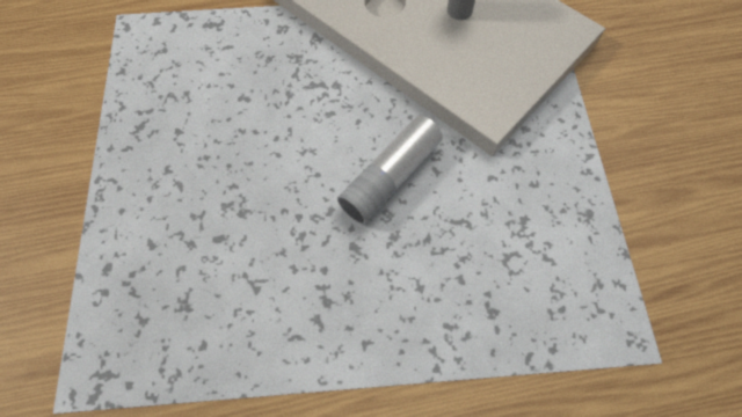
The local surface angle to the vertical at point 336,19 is 90 degrees.
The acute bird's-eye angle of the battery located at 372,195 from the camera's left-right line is 50 degrees.
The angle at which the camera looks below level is 65 degrees.
